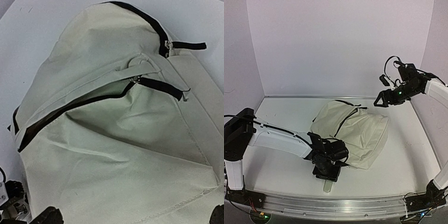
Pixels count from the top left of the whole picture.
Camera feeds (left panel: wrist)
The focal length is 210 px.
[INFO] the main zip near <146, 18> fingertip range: 26.5 centimeters.
